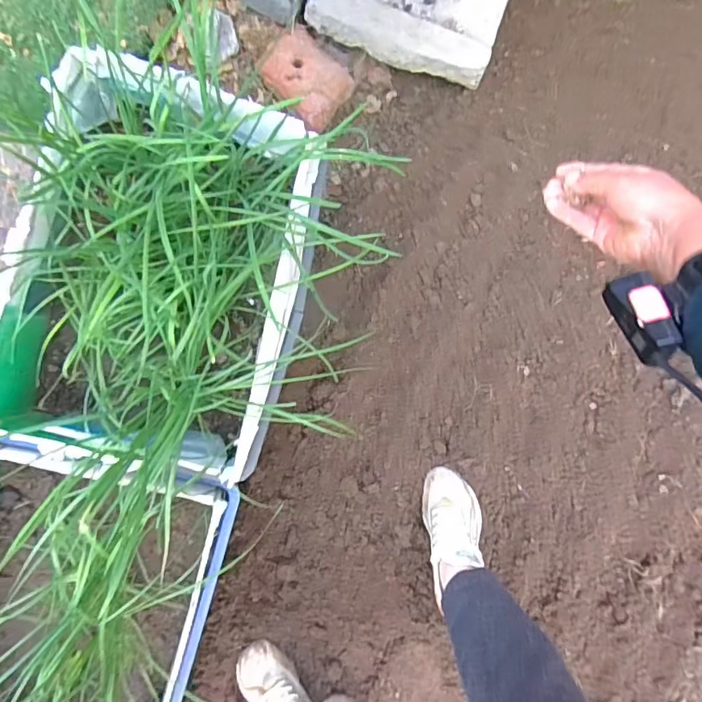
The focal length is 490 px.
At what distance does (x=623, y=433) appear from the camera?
98.0cm

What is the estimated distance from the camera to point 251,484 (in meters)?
0.848

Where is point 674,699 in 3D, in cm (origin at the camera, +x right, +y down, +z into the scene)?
(66.6, 71.7, 100.5)

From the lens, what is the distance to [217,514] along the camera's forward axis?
67.9 centimetres

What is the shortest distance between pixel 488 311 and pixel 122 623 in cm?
80.0

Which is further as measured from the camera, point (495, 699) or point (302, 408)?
point (302, 408)

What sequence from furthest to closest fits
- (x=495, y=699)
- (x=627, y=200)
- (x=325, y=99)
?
(x=325, y=99) → (x=495, y=699) → (x=627, y=200)

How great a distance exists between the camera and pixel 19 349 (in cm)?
59.9

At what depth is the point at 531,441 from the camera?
964 millimetres

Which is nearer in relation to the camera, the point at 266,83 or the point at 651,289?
the point at 651,289

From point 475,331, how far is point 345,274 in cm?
27.5

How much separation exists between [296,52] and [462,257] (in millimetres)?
472

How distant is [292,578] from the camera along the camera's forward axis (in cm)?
91.0

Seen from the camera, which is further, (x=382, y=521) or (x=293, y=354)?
(x=382, y=521)

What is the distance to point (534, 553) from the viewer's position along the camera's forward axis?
94.2 cm

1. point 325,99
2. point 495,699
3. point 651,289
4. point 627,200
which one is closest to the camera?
point 651,289

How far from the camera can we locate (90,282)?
578 mm

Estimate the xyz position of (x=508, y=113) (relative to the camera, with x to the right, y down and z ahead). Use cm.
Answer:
(30.2, -45.6, 93.7)

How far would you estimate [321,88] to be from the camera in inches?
34.26

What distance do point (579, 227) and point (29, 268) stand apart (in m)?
0.599

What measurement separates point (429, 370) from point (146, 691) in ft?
2.209

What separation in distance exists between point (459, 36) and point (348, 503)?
86.3 centimetres

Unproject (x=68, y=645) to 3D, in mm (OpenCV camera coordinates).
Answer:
(-331, 345, 571)
